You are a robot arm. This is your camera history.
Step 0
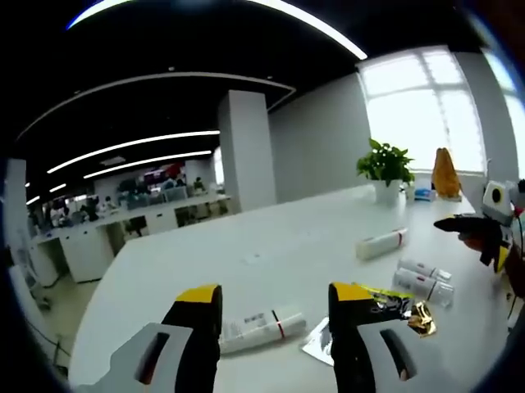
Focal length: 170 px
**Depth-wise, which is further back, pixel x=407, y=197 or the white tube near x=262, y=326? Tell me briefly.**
Pixel x=407, y=197 lies farther out.

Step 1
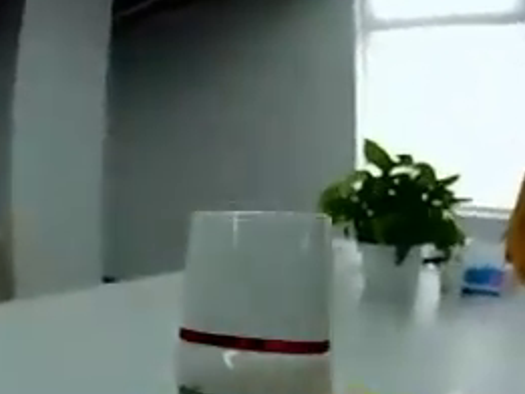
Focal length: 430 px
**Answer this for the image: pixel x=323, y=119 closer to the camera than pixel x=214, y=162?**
yes

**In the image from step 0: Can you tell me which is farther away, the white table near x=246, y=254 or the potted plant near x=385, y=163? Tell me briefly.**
the potted plant

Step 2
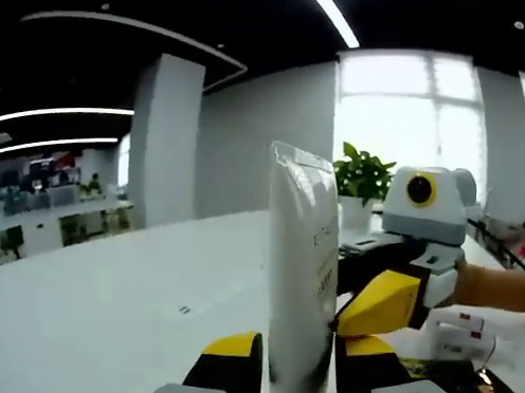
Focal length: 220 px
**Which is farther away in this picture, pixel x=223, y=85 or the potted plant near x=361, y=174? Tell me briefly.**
The farther one is pixel x=223, y=85.

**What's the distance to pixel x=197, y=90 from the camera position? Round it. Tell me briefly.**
Pixel x=197, y=90 sits about 2.82 m away.

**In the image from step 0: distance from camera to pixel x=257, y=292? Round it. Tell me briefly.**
Estimated at 0.29 m.

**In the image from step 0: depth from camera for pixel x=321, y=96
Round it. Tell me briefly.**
2.64 m or so.

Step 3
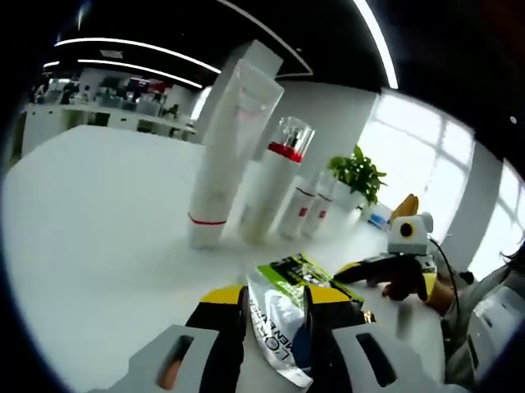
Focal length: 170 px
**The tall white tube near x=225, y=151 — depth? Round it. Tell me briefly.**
I'd say 0.14 m.

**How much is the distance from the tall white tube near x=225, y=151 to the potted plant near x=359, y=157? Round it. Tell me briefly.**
It's about 1.02 m.

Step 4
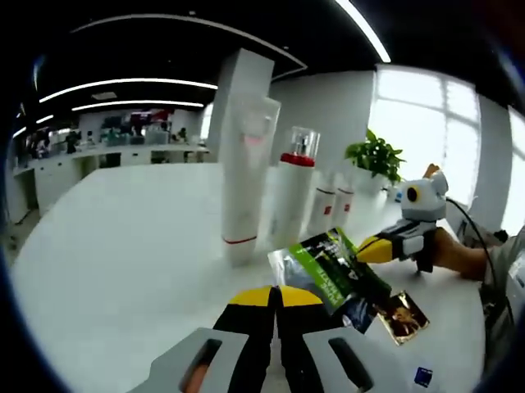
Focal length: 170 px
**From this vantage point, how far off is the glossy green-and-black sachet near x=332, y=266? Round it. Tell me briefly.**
0.17 m.

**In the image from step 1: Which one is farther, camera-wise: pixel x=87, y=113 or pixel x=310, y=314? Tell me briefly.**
Farther: pixel x=87, y=113

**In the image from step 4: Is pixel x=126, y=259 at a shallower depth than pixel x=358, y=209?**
yes

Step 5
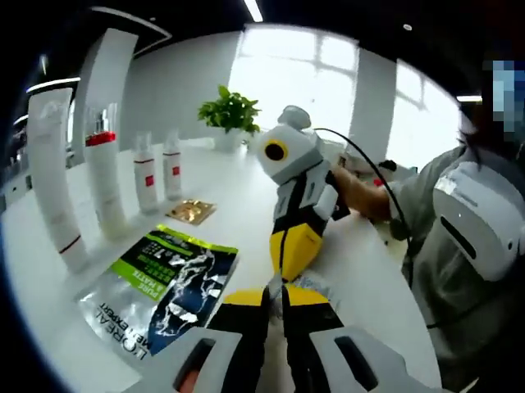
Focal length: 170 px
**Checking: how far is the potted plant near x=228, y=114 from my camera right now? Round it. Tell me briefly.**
Maybe 0.83 m.

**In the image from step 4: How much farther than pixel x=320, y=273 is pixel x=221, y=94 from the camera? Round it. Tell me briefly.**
Pixel x=221, y=94 is 2.23 m farther back.

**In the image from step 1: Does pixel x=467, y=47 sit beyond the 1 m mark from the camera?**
yes

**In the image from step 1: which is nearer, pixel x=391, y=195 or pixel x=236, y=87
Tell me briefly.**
It's pixel x=391, y=195.

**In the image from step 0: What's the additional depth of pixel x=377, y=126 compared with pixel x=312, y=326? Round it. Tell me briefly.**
Roughly 1.84 m.

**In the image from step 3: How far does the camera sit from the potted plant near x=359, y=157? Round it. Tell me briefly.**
It's about 0.94 m away.

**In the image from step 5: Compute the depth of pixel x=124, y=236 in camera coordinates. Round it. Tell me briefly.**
It's about 0.16 m away.

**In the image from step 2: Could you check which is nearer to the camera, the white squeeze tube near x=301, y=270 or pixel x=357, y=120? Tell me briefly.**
The white squeeze tube near x=301, y=270, it seems.

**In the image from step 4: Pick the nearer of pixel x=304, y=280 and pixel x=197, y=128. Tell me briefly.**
pixel x=304, y=280

